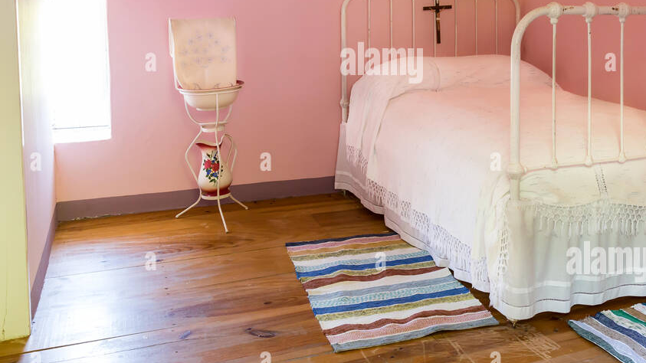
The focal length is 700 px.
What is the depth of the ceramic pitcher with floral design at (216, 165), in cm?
374.0
